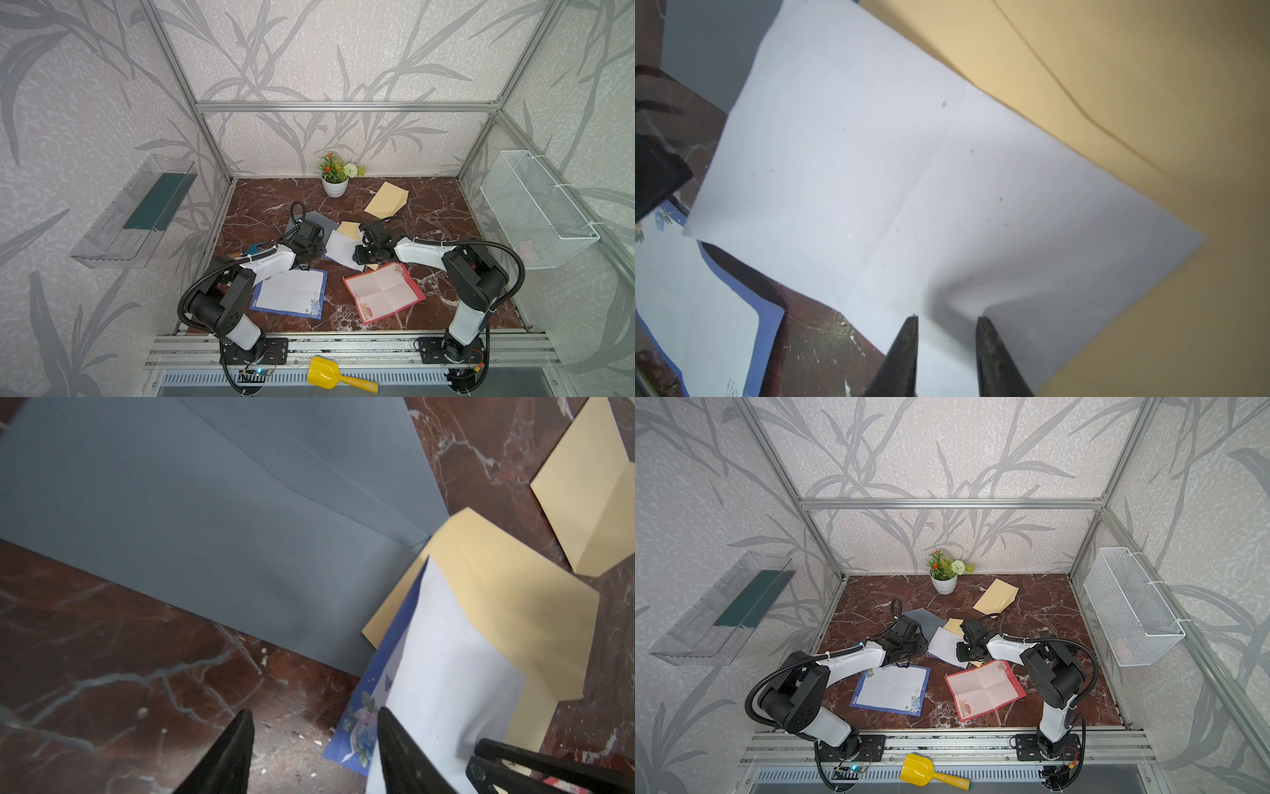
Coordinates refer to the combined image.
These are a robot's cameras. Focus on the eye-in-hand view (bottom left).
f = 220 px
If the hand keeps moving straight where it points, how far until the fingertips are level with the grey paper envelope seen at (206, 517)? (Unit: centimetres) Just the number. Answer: 5.7
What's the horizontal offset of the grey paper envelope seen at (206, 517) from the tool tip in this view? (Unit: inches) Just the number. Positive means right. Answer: -2.2
